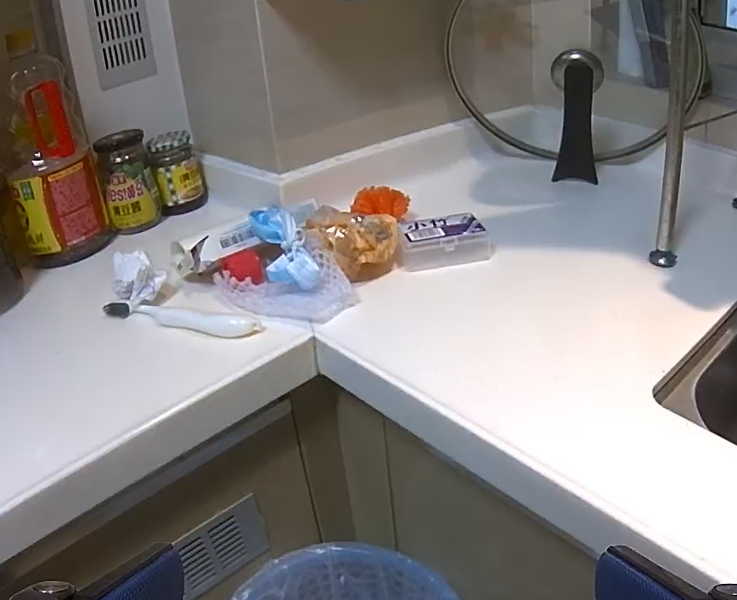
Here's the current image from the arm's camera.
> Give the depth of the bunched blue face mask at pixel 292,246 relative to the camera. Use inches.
21.7 in
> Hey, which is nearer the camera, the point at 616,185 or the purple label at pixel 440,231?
the purple label at pixel 440,231
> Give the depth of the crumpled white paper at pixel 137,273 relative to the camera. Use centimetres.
57.6 cm
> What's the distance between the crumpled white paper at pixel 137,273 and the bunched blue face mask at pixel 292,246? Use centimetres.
15.6 cm
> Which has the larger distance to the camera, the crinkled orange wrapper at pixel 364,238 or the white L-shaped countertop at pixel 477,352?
the crinkled orange wrapper
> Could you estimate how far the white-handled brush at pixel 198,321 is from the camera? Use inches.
20.9 in
